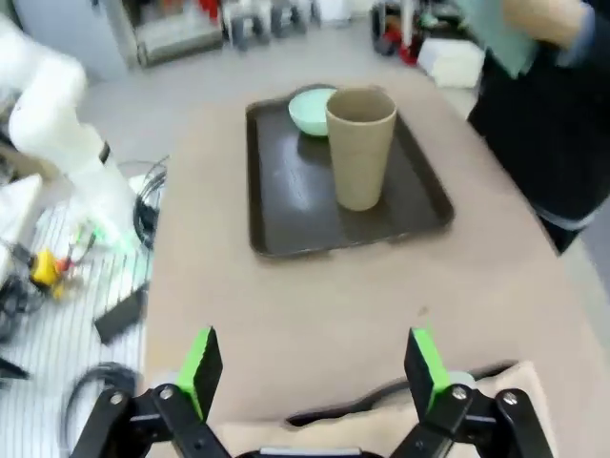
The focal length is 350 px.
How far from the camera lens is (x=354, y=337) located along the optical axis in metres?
0.39

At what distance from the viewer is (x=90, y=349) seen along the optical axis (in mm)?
537

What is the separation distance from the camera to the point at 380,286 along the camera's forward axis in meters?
0.42

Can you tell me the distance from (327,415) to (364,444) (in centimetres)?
4.9

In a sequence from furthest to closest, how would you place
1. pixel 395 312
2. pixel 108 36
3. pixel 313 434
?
pixel 108 36 → pixel 395 312 → pixel 313 434

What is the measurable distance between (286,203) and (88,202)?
1.427 feet

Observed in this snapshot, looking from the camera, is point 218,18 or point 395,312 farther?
point 218,18

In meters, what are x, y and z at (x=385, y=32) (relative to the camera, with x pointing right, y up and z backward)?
(0.721, 1.939, -2.836)

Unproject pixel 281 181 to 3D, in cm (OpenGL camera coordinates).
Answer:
(-4.5, 8.9, -55.1)

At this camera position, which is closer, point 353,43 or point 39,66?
point 39,66

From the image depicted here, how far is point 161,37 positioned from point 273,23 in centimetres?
138.8

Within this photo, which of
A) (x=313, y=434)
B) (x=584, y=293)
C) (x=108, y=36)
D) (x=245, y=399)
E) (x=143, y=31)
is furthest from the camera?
(x=143, y=31)

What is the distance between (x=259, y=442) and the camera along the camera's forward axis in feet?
1.05

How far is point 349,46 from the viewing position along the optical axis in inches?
115.36

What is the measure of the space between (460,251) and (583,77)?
31.0cm

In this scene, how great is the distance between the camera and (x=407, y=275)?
1.409 feet

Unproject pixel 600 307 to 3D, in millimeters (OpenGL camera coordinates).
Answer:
(1288, -311, -1115)

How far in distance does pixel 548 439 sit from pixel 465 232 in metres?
0.30

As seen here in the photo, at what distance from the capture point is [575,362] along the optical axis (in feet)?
1.06

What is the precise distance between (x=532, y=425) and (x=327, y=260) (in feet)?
1.27

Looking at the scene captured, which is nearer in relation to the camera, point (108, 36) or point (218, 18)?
point (108, 36)

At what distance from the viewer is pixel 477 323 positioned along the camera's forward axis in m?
0.38

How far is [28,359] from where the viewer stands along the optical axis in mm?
522
